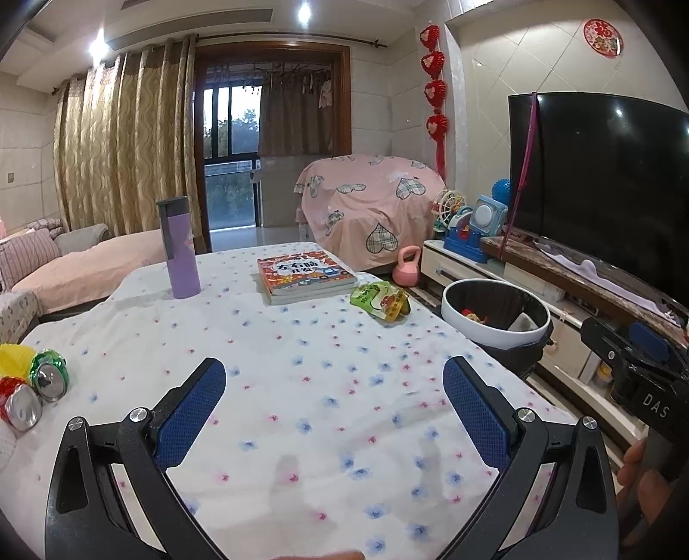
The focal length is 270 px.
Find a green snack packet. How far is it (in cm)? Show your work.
Location: (380, 300)
Opposite edges: (373, 316), (389, 283)
Apparent span = √((389 − 373)² + (316 − 283)²) = 37 px
Actual span ≈ 6.0 cm
Distance = focal length × actual span / apparent span = 270 × 6.0 / 37 = 43.8 cm
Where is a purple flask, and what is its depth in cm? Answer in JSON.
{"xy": [179, 248], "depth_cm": 43.7}
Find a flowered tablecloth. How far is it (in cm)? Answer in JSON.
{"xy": [302, 366], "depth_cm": 31.1}
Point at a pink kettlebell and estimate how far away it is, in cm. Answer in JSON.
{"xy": [407, 267], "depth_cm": 166.6}
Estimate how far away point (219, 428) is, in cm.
21.6
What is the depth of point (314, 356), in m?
0.330
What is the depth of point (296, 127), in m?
3.253
